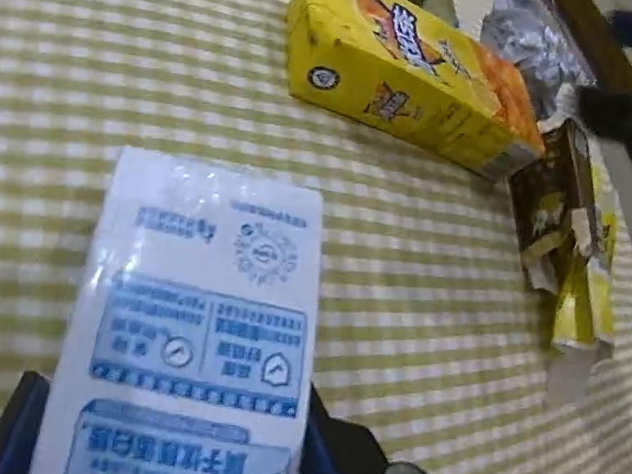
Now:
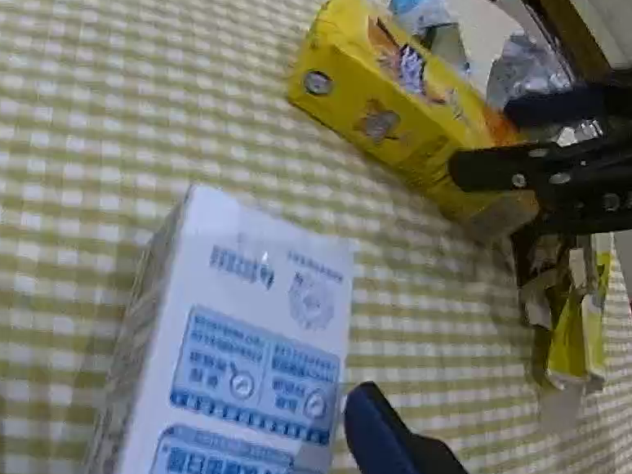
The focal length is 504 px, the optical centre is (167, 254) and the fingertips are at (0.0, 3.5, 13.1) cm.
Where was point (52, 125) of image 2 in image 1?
[15, 102]
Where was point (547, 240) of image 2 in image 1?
[549, 200]
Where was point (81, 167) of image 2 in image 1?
[45, 143]
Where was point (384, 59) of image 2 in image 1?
[378, 29]
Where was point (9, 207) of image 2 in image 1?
out of view
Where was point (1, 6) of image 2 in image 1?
out of view
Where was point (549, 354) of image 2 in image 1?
[554, 320]
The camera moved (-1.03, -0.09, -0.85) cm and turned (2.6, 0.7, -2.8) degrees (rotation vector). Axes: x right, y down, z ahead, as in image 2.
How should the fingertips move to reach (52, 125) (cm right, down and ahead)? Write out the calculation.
Match in image 1: (15, 102)
Lens distortion: too large to triangulate
Estimated depth ≈ 15.9 cm
Right of the camera ≈ -3.8 cm
Down from the camera ≈ -4.2 cm
Offset = (right, down, depth) - fingertips = (-3.8, -4.2, 15.9) - (0.0, 3.5, 13.1) = (-3.8, -7.7, 2.8) cm
If I closed now, would that point be between the fingertips? no
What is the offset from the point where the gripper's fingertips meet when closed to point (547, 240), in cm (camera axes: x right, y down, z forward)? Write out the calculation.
Match in image 1: (549, 200)
Lens distortion: too large to triangulate
Estimated depth ≈ 20.7 cm
Right of the camera ≈ 19.7 cm
Down from the camera ≈ -0.7 cm
Offset = (right, down, depth) - fingertips = (19.7, -0.7, 20.7) - (0.0, 3.5, 13.1) = (19.7, -4.2, 7.6) cm
If I closed now, would that point be between the fingertips? no
